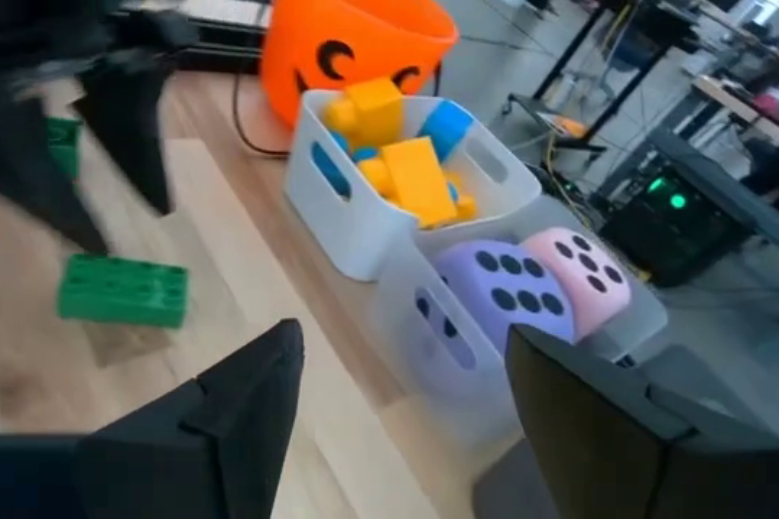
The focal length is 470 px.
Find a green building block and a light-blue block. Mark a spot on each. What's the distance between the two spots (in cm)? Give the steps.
Green building block: at (116, 289), depth ~ 25.2 cm
Light-blue block: at (445, 126), depth ~ 40.4 cm
Offset across the image ~ 24.2 cm
Depth offset = 40.4 - 25.2 = 15.2 cm
Straight-line distance = sqrt(offset across the image**2 + depth offset**2) = sqrt(24.2**2 + 15.2**2) = 28.6 cm
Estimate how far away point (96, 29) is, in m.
0.21
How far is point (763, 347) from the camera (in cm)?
253.2
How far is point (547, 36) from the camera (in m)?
4.46
